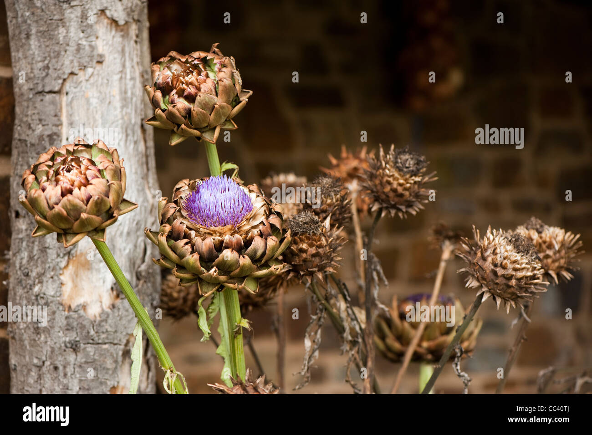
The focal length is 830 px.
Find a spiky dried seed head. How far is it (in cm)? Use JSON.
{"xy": [195, 94], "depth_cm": 70.2}
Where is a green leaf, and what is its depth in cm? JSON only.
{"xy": [136, 359], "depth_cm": 68.7}
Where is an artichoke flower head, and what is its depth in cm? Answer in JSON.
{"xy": [221, 234], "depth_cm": 67.7}
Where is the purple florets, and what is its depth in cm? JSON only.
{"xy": [217, 203], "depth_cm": 68.3}
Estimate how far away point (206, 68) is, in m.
0.725
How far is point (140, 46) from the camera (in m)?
0.885
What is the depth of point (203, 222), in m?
0.680
